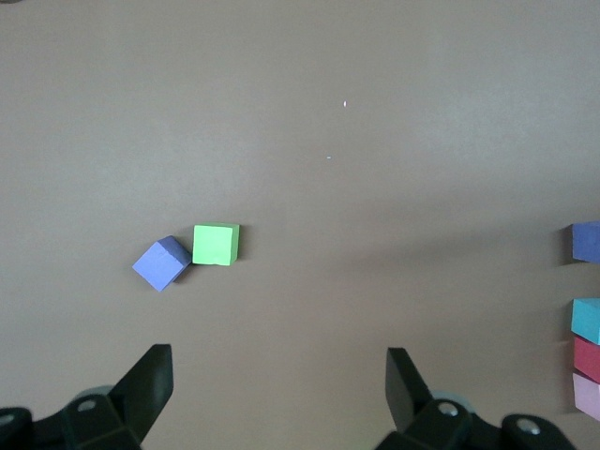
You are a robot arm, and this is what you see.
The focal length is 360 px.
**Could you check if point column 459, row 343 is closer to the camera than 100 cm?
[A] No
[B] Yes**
B

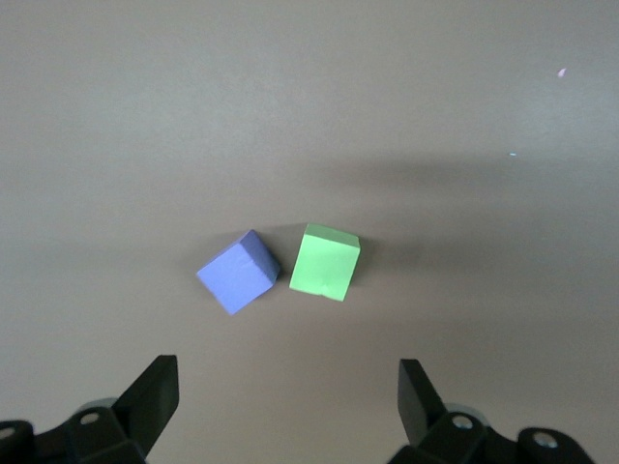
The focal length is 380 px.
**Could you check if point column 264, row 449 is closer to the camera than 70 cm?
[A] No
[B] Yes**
B

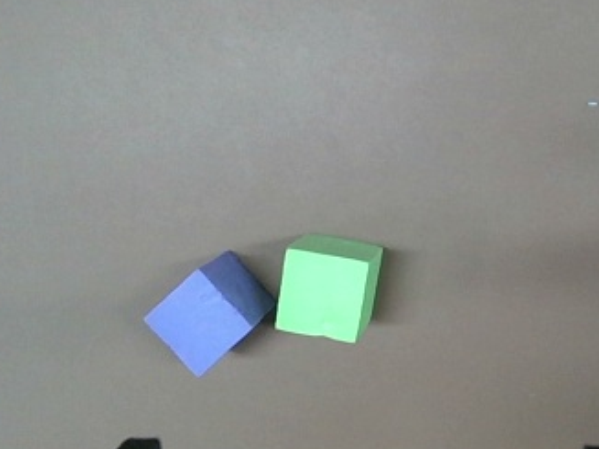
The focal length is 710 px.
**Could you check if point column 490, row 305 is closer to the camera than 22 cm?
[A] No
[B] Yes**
A

